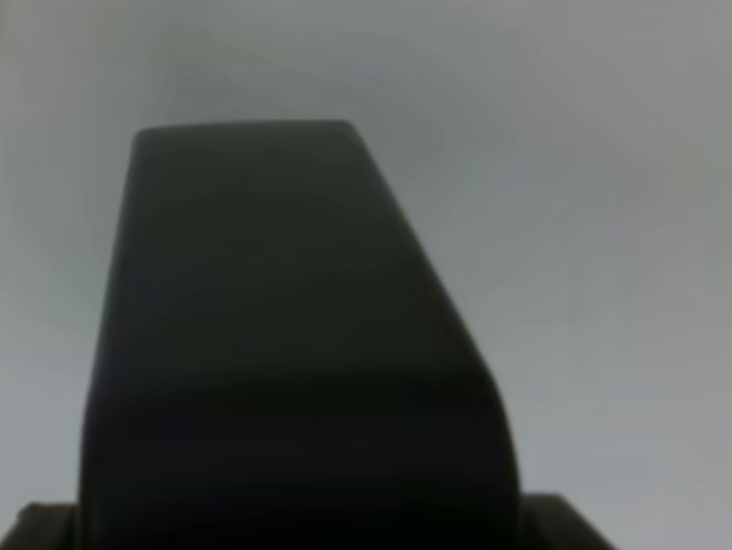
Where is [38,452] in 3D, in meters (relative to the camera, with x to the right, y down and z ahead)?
(-0.062, 0.034, 0.238)

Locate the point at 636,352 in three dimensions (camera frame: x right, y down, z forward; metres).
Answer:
(0.053, 0.015, 0.260)

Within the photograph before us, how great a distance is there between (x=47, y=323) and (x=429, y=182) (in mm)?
76

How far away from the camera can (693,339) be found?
262mm

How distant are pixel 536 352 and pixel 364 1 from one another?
7.8 cm

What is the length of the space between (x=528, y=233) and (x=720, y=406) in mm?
57

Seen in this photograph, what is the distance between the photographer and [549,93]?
23.9cm

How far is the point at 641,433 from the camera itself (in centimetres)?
26.5

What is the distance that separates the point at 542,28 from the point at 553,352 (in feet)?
0.210

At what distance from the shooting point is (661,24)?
239mm

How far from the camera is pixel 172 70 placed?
0.729ft

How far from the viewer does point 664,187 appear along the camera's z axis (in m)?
0.250

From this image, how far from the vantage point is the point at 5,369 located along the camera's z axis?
232 millimetres

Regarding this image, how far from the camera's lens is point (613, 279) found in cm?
25.4

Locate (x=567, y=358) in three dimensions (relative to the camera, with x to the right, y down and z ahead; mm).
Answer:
(40, 16, 257)

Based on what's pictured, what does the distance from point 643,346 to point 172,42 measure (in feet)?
0.365

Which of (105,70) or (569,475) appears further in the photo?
(569,475)

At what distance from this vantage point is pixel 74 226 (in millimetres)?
227
